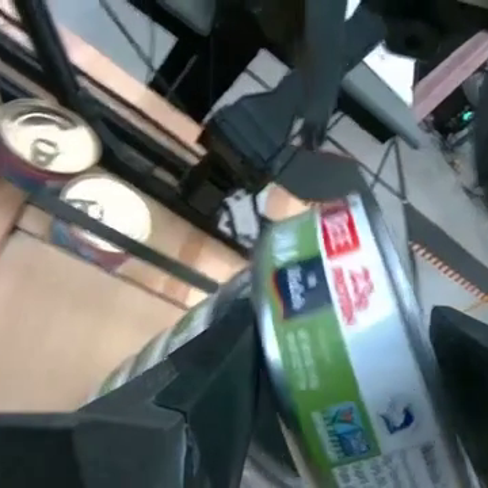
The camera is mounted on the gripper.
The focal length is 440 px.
**Question:** Say whether the arm needs to shift left or right to align with the lid at pixel (x=95, y=194).
**Answer:** left

**Question:** Depth of the lid at pixel (x=95, y=194) from the viewer? (in inches)
**Answer:** 16 in

**Question:** Robot, is the green-label tin at pixel (x=342, y=332) under 2 in from your finger tips?
**Answer:** yep

